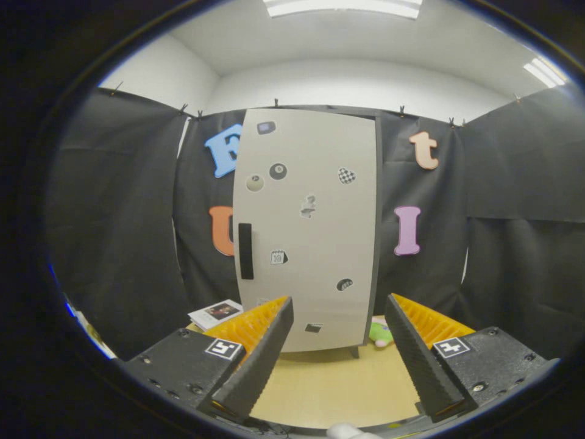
nearer to lens (pixel 337,374 / pixel 224,222)	Pixel 337,374
nearer to lens (pixel 415,238 / pixel 210,182)	Pixel 415,238
nearer to lens (pixel 406,257 / pixel 343,370)	Pixel 343,370
pixel 439,292 depth (from camera)	88.3 centimetres
